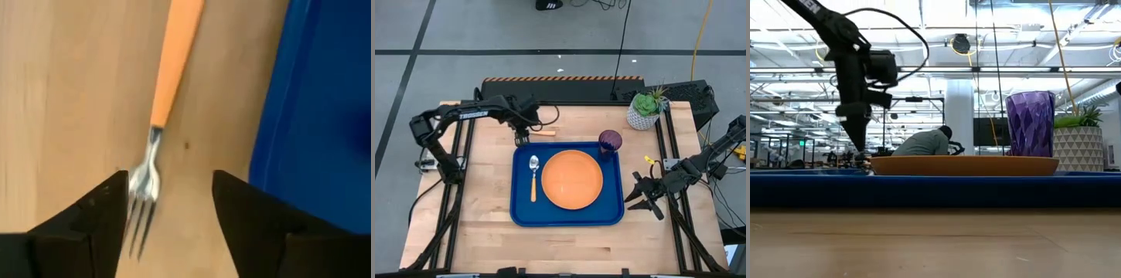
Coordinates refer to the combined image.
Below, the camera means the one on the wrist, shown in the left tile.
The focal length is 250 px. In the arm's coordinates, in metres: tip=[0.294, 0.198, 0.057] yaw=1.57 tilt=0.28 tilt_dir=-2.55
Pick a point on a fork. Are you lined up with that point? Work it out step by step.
Fork: pixel (168, 85)
Where the gripper would land: (180, 159)
Offset right in the image ≈ -0.008 m
Offset up in the image ≈ 0.050 m
Image right, in the arm's axes = (cos(yaw), sin(yaw)) = (cos(1.57), sin(1.57)) = (0.001, 1.000)
Image up, in the arm's axes = (-sin(yaw), cos(yaw)) = (-1.000, 0.001)
Move = offset right · image right + offset up · image up = -0.008 · (0.001, 1.000) + 0.050 · (-1.000, 0.001) = (-0.050, -0.008) m
Target = tip + move = (0.294, 0.198) + (-0.050, -0.008) = (0.244, 0.190) m
Length of the move = √((-0.050)² + (-0.008)²) = 0.051 m
Lined up (within 0.02 m)? 0.051 ≥ 0.02, so no
